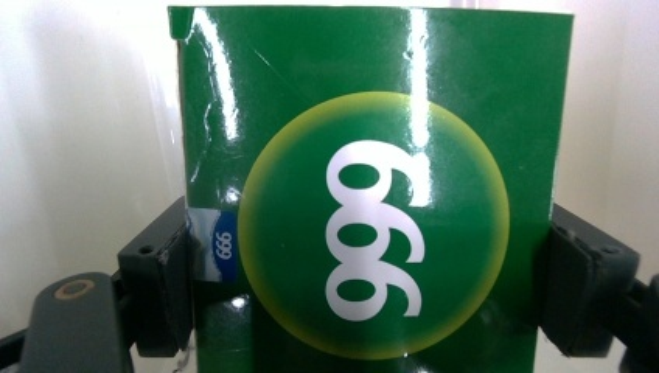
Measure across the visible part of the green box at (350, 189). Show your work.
True span ~ 7.7 cm
Edge pixels: (187, 189), (550, 189)
Apparent span = 550 - 187 = 363 px
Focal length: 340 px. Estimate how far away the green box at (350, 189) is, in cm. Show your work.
Depth = focal length * true span / apparent span = 340 * 7.7 / 363 = 7.2 cm
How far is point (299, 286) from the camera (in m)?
0.072
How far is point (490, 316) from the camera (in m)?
0.075
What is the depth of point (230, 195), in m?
0.069
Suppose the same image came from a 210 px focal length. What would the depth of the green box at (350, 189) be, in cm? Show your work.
Depth = focal length * true span / apparent span = 210 * 7.7 / 363 = 4.5 cm
